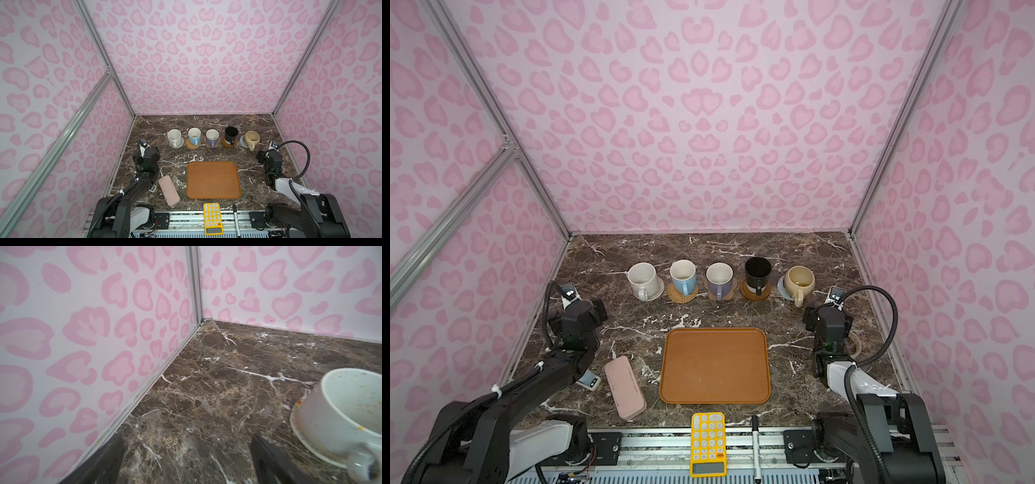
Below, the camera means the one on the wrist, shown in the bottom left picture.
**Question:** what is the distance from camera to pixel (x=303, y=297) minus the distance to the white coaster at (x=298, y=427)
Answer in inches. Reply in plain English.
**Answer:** By about 5.5 in.

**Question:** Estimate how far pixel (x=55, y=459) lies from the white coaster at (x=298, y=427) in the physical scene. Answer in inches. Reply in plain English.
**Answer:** It comes to 18.3 in.

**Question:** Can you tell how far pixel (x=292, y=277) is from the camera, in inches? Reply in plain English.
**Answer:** 14.2 in.

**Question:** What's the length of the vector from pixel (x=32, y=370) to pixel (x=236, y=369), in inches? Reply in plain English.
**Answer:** Approximately 15.6 in.

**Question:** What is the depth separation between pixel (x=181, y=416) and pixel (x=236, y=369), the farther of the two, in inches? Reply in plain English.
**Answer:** 2.3 in, approximately.

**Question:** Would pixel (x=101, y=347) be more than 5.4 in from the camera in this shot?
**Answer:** yes

